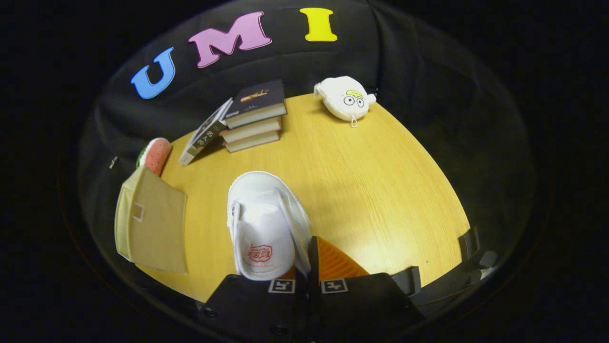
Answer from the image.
distance from camera to the white shoe at 264,224 (cm): 13.3
the white plush pouch at 345,99 distance from viewpoint (cm): 37.5
the spot at 331,233 observed depth (cm): 25.4
